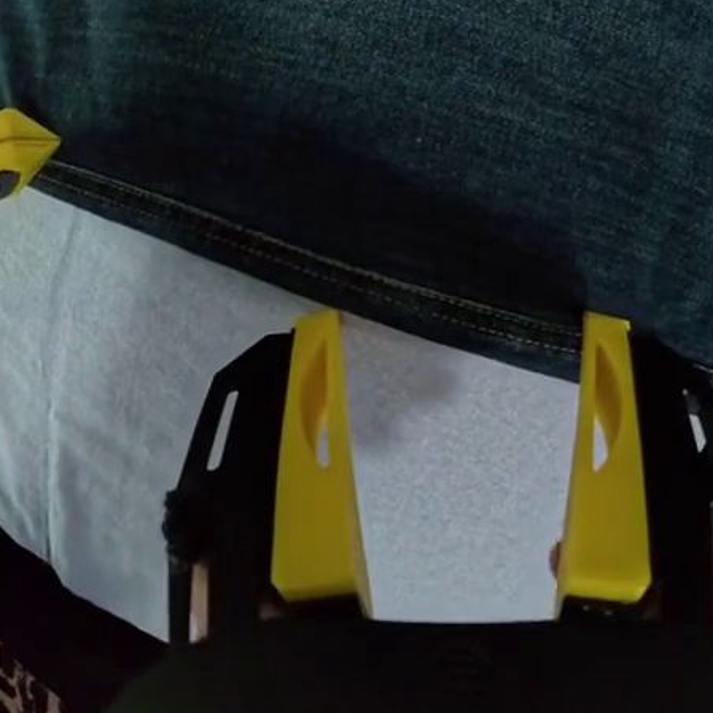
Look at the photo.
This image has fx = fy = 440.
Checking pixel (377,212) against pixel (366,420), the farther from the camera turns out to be pixel (366,420).
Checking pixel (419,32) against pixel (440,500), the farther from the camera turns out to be pixel (440,500).
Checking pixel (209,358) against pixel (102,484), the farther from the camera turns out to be pixel (102,484).
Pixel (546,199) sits 5.2 inches from the camera.
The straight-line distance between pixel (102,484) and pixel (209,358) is 5.0 inches.
